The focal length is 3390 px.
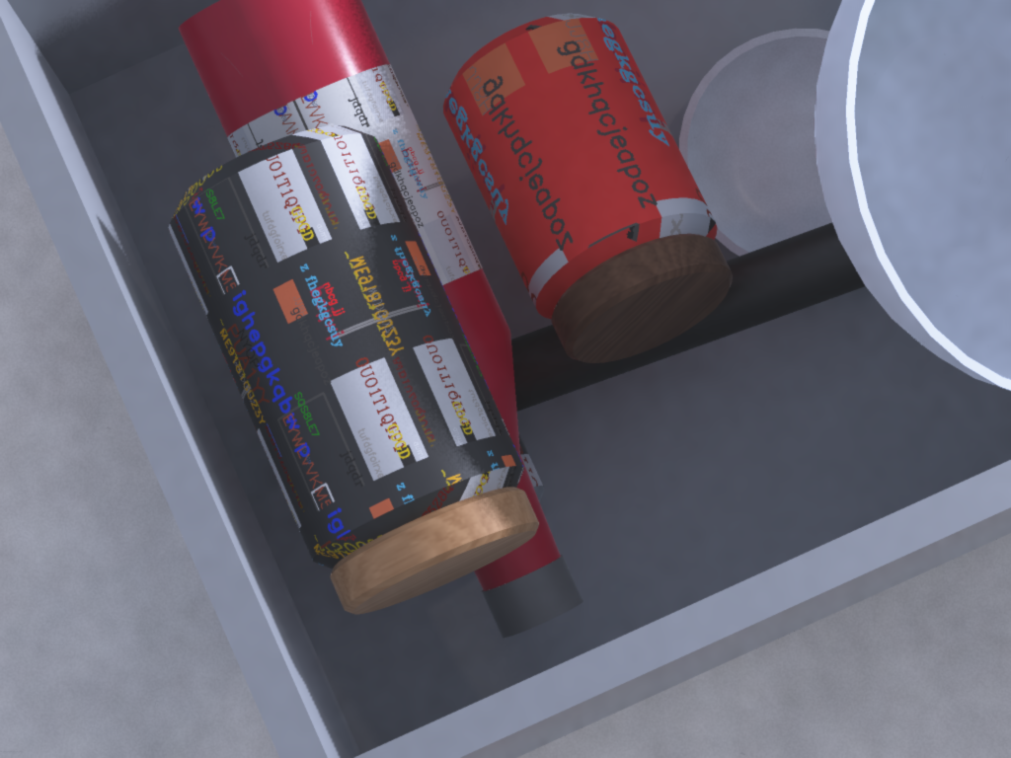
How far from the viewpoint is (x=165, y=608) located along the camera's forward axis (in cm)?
121.7

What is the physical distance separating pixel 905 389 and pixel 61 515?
307mm

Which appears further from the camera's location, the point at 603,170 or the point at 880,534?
the point at 603,170

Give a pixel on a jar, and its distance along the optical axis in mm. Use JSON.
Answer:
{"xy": [352, 366], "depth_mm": 1031}

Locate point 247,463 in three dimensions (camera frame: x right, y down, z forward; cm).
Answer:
(-9.3, 3.0, 122.1)

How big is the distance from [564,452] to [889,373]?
4.74 inches

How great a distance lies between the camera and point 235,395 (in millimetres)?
1225

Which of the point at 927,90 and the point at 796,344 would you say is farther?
the point at 796,344

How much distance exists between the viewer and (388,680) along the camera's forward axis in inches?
47.61

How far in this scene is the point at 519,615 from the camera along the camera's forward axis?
3.705 feet

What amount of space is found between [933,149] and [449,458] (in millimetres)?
198

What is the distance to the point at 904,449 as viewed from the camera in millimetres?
1218

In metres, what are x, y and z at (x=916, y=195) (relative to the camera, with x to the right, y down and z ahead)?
(0.133, -0.059, 1.097)

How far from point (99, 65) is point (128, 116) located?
0.03 m

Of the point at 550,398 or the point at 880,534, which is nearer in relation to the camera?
the point at 880,534

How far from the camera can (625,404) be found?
122.2 centimetres

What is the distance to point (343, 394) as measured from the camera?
3.381 feet

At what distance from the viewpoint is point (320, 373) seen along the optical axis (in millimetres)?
1033
